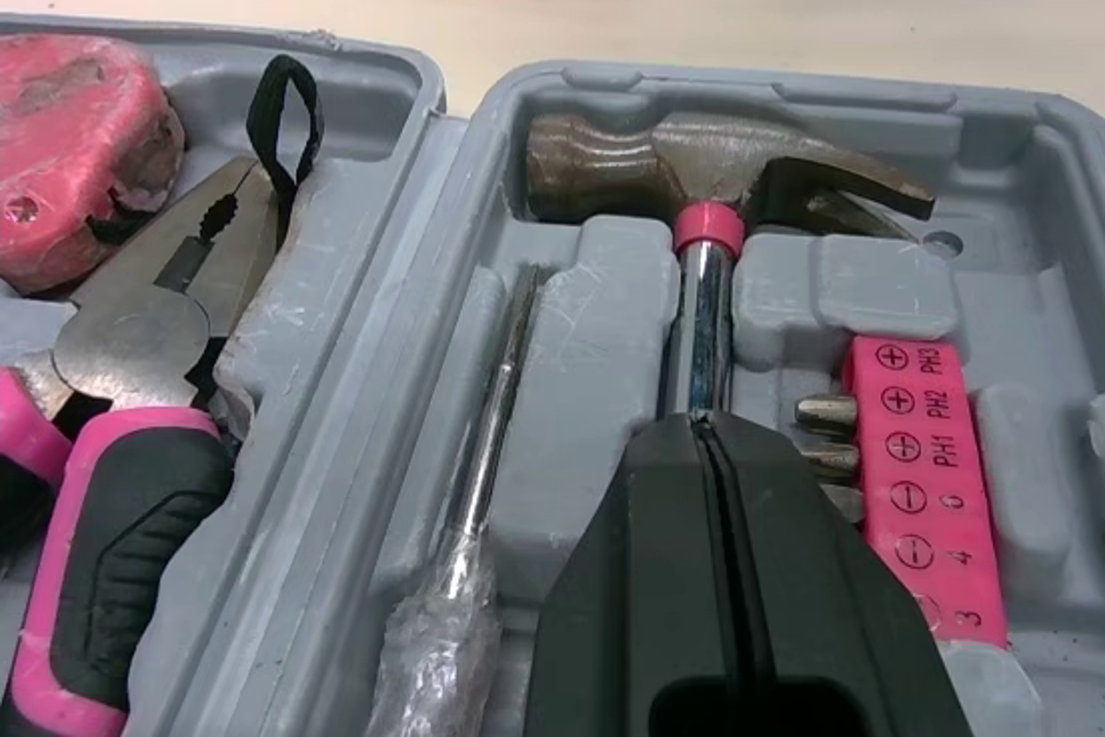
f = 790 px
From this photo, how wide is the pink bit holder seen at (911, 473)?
Looks like 1.7 cm.
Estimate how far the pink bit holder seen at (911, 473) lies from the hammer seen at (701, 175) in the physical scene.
Straight line: 6.6 cm.
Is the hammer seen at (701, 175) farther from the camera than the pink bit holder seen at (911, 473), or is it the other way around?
The hammer is further.
